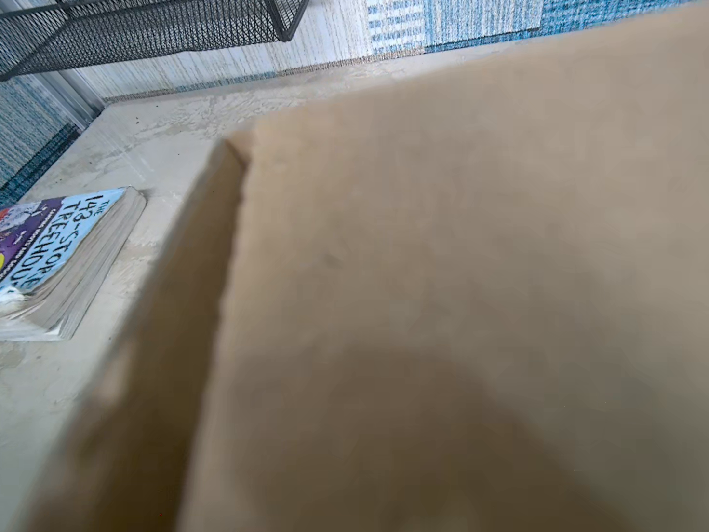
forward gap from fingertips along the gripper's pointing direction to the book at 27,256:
6 in
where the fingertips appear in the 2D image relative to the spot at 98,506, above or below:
above
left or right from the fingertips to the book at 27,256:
left
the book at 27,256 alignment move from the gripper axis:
11 in to the left, 1 in down
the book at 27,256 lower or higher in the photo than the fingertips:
higher
